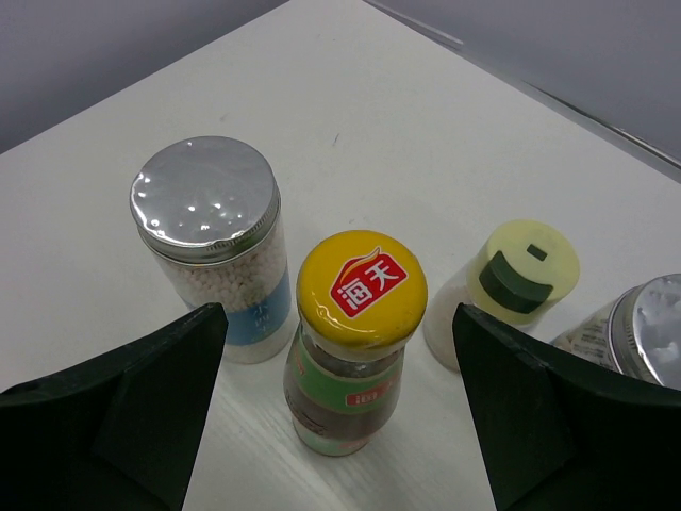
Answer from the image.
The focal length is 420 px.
How long would a straight line from the yellow-capped dark sauce bottle at (356,341) to the green-lidded shaker at (511,281) be (centimetres)? Roughly is fine. Digits only. Answer: 13
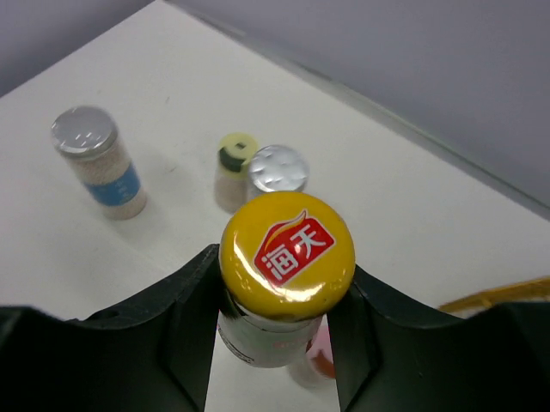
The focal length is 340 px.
How long would a straight line from the yellow cap at (286,253) to the spot at pixel (260,127) be (centimetres)? Roughly is fine. Digits only. Answer: 46
